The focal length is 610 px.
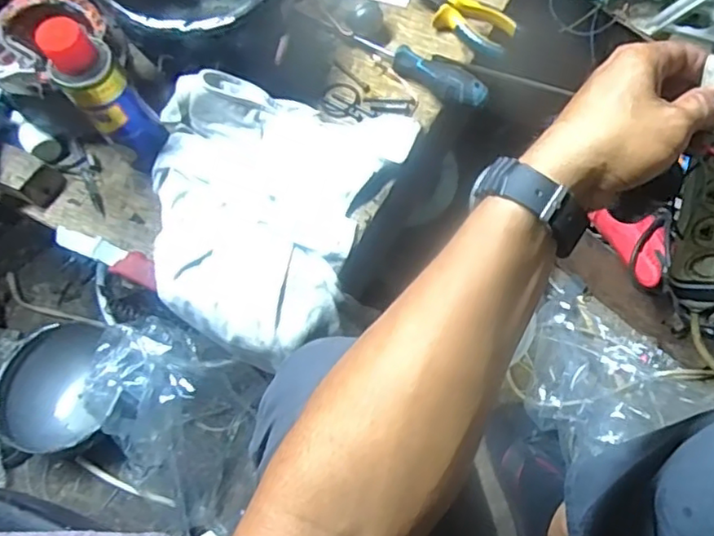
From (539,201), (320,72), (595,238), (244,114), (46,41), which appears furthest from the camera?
(595,238)

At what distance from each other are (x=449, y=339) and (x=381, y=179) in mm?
331

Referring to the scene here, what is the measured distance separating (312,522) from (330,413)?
54mm

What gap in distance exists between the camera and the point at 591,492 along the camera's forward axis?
618 millimetres

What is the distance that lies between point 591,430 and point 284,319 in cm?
40.0

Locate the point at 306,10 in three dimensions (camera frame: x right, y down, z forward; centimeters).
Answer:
(-4.8, -28.8, 72.3)

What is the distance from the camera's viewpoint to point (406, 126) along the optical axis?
0.656 m

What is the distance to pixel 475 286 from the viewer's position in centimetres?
32.6

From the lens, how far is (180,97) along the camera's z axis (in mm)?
628

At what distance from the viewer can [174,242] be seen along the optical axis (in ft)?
2.006

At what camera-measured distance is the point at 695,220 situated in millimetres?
392

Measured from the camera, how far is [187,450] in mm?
844

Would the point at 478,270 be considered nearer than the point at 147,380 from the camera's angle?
Yes

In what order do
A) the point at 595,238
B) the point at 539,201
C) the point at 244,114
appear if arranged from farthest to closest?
1. the point at 595,238
2. the point at 244,114
3. the point at 539,201

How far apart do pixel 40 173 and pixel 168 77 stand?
0.526ft

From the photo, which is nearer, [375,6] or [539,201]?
[539,201]

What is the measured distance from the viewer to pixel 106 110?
0.580 metres

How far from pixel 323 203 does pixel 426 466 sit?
353mm

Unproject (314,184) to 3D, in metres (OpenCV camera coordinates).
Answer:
(-0.036, -0.081, 0.626)

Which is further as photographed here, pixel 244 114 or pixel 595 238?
pixel 595 238

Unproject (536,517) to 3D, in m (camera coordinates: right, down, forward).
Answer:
(0.226, 0.311, 0.719)

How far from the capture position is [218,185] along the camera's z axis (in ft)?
2.074

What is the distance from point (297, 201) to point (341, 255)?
0.230ft
